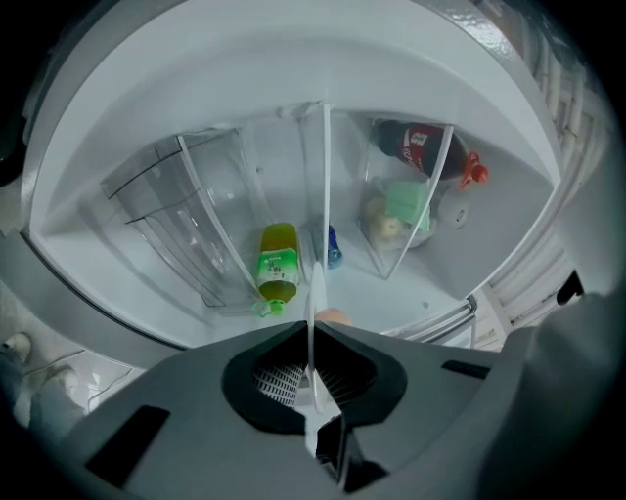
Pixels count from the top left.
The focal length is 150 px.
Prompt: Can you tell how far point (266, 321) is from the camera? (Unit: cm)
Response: 35.9 cm

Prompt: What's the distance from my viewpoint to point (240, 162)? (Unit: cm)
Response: 36.7 cm

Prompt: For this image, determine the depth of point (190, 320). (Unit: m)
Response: 0.254 m

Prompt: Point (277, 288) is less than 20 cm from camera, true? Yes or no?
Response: no

